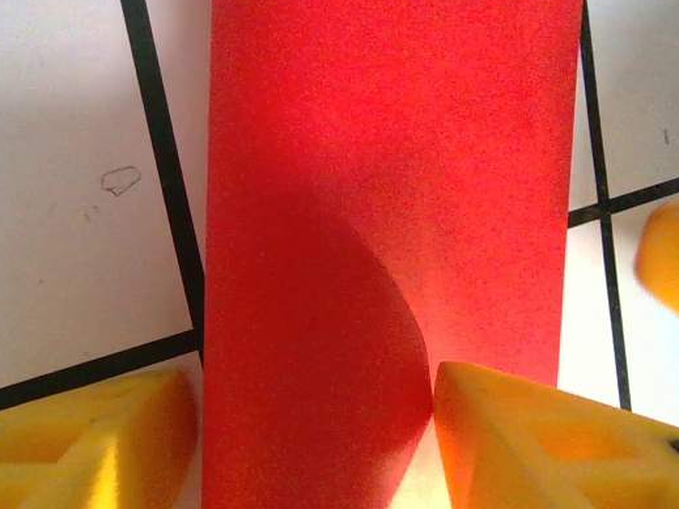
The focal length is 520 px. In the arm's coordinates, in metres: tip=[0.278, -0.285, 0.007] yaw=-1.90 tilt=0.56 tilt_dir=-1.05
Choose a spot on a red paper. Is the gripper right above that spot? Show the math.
Red paper: pixel (398, 18)
Going straight down, the gripper lands at: (303, 386)
Offset right in the picture ≈ 0.017 m
Offset up in the picture ≈ 0.067 m
Picture right, in the arm's axes = (cos(yaw), sin(yaw)) = (cos(-1.90), sin(-1.90)) = (-0.323, -0.946)
Picture up, in the arm's axes = (-sin(yaw), cos(yaw)) = (0.946, -0.323)
Move = offset right × picture right + offset up × picture up = 0.017 × (-0.323, -0.946) + 0.067 × (0.946, -0.323) = (0.058, -0.038) m
Target = tip + move = (0.278, -0.285) + (0.058, -0.038) = (0.336, -0.323) m
Length of the move = √(0.058² + (-0.038)²) = 0.069 m
Lined up (within 0.02 m)? 0.069 ≥ 0.02, so no
